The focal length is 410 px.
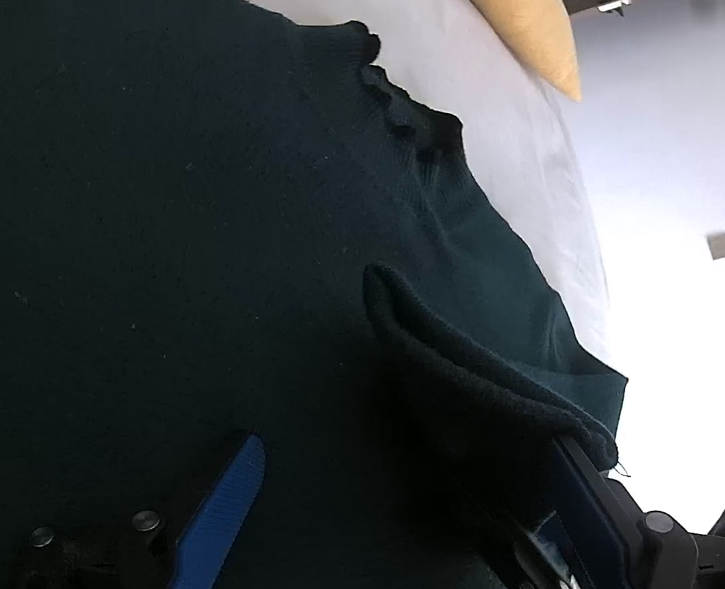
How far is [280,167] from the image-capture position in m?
0.18

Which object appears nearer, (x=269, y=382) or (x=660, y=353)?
(x=269, y=382)

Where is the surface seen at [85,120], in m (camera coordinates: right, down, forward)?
(-0.107, -0.068, 0.120)

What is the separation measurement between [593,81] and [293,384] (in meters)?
2.42

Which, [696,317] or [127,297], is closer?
[127,297]

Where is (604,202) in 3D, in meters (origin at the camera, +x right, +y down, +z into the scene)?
(1.091, -0.443, 1.604)

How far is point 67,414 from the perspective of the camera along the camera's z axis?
0.324 ft

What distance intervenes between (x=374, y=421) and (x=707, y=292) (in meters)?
1.75

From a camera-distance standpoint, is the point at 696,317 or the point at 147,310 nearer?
the point at 147,310

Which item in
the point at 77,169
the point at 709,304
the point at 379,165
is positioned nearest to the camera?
the point at 77,169

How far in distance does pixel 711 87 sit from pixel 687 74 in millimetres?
159

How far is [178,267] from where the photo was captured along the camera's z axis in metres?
0.14

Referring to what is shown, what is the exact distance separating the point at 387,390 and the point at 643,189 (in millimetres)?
1887

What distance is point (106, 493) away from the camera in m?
0.10

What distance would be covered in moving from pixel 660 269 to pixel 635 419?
2.117 feet

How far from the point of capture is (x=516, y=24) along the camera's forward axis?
1.866 feet

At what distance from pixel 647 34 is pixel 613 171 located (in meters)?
1.08

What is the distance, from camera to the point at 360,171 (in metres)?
0.22

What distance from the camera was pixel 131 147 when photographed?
0.13 meters

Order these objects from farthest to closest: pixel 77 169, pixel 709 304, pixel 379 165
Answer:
1. pixel 709 304
2. pixel 379 165
3. pixel 77 169

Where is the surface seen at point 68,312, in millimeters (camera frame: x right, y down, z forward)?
(-96, 4, 108)

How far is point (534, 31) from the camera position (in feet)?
1.91

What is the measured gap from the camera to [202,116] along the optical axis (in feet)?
0.52
